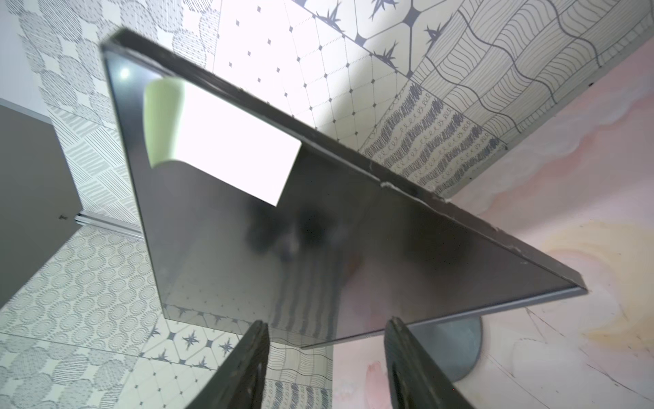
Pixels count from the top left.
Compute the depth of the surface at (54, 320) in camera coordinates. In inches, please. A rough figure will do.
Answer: 24 in
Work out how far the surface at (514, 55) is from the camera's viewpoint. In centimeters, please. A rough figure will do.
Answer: 39 cm
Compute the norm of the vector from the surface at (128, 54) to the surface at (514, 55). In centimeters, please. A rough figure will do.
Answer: 53 cm
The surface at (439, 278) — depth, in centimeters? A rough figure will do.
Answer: 21 cm
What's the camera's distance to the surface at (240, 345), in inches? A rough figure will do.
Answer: 3 in
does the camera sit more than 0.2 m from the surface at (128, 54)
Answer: no
